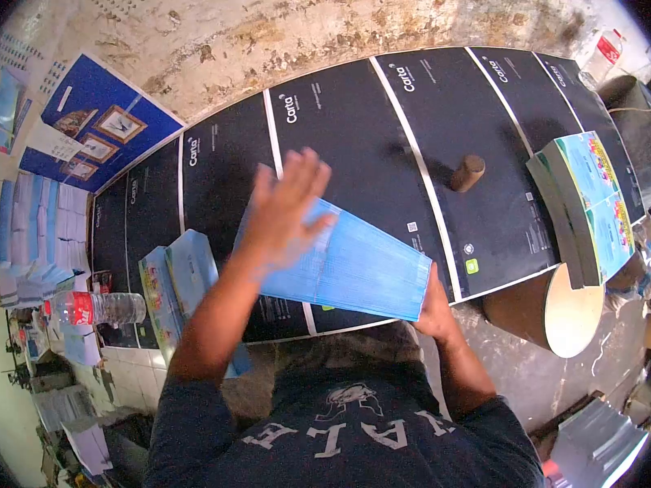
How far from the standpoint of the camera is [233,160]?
544mm

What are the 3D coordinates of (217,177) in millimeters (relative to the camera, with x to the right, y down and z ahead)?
(-258, -161, 549)

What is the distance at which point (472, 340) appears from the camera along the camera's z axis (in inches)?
41.88

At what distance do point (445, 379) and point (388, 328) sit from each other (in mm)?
170

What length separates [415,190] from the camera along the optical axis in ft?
1.485

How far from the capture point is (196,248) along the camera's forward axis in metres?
0.461

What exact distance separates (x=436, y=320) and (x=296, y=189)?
282mm

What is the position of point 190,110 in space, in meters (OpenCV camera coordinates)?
(-0.377, -0.375, 0.556)

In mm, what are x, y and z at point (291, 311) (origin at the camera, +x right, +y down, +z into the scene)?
(-67, 133, 477)

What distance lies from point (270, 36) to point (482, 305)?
136.1 cm

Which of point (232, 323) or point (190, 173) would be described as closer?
point (232, 323)

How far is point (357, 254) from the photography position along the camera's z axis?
0.353 m

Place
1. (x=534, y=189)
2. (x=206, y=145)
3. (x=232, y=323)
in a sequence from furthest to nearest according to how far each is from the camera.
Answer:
(x=206, y=145), (x=534, y=189), (x=232, y=323)

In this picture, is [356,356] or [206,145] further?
[206,145]

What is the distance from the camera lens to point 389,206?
0.462 meters

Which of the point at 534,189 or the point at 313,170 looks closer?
the point at 313,170

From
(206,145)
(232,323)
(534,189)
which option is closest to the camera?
(232,323)

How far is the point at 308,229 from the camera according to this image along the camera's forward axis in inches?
12.84

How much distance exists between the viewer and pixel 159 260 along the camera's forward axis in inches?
19.25

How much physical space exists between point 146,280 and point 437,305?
630 mm

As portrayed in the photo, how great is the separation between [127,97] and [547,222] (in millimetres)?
1026

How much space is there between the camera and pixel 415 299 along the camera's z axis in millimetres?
329

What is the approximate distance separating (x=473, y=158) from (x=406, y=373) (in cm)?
40.6
